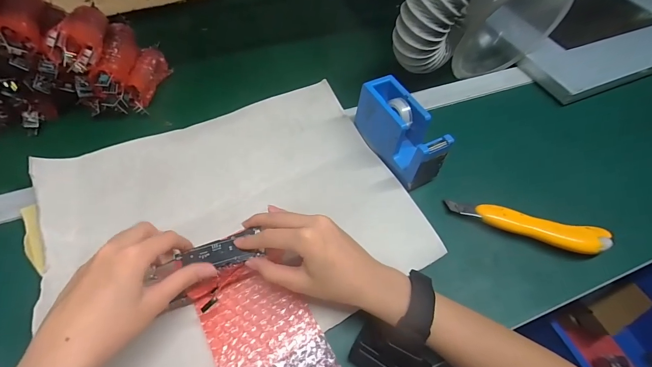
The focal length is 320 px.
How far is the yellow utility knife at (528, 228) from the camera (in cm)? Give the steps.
Edges: (448, 208), (613, 244)
Physical size parallel to the image plane ≈ 19.5 cm
Size in pixels = √((613 - 448)² + (244 - 208)²) = 169 px
Distance from the camera = focal length × physical size / size in pixels = 320 × 19.5 / 169 = 36.9 cm
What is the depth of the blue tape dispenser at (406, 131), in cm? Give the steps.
Edges: (360, 91), (438, 172)
Physical size parallel to the image plane ≈ 14.2 cm
Size in pixels = √((438 - 360)² + (172 - 91)²) = 112 px
Distance from the camera = focal length × physical size / size in pixels = 320 × 14.2 / 112 = 40.6 cm
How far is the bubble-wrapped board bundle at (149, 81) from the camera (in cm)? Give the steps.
Edges: (162, 52), (130, 98)
Physical size parallel to the image plane ≈ 8.5 cm
Size in pixels = √((162 - 130)² + (98 - 52)²) = 56 px
Distance from the camera = focal length × physical size / size in pixels = 320 × 8.5 / 56 = 48.6 cm
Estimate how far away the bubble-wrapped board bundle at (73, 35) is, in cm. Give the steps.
Edges: (100, 11), (56, 60)
Physical size parallel to the image plane ≈ 8.6 cm
Size in pixels = √((100 - 56)² + (60 - 11)²) = 66 px
Distance from the camera = focal length × physical size / size in pixels = 320 × 8.6 / 66 = 41.7 cm
